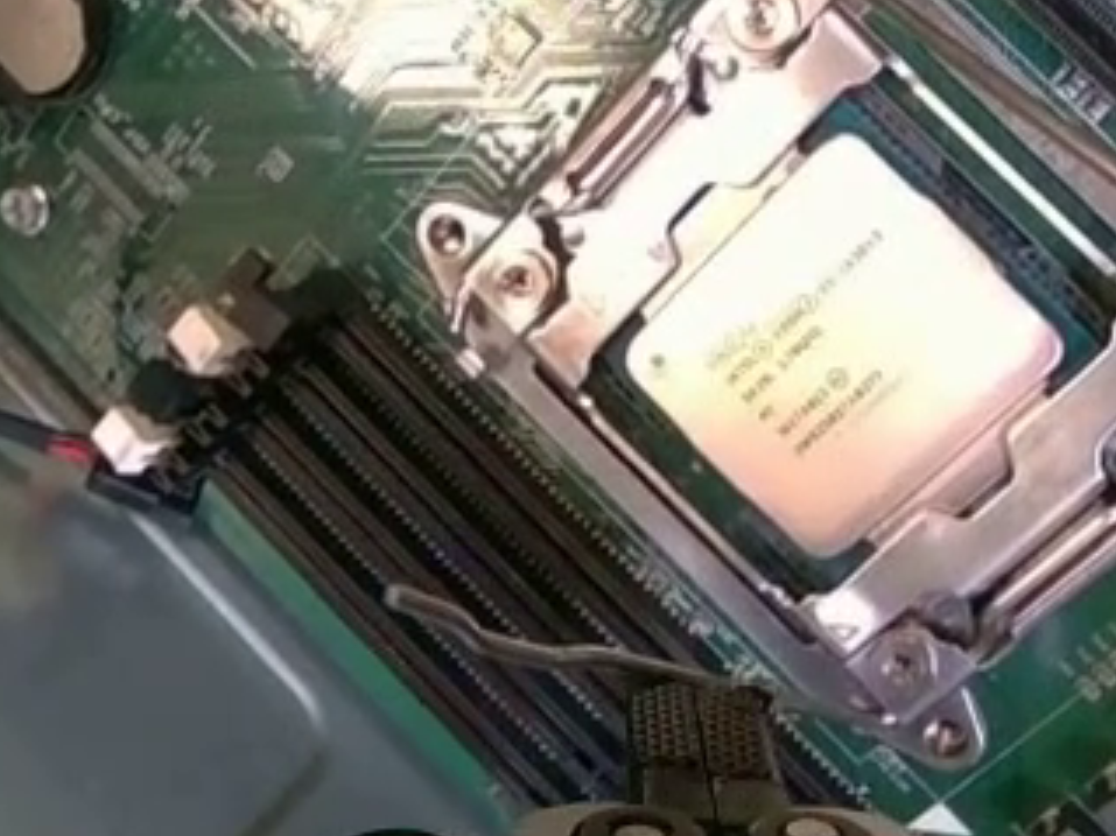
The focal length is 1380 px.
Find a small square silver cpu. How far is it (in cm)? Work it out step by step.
Pixel: (851, 344)
Edge pixels: (722, 473), (959, 236)
Apparent size = √((959 − 722)² + (473 − 236)²) = 335 px
Physical size ≈ 4.1 cm
Depth = focal length × physical size / apparent size = 1380 × 4.1 / 335 = 16.9 cm
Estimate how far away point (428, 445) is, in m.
0.194
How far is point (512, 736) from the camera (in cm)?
19.7
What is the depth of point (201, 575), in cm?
20.5
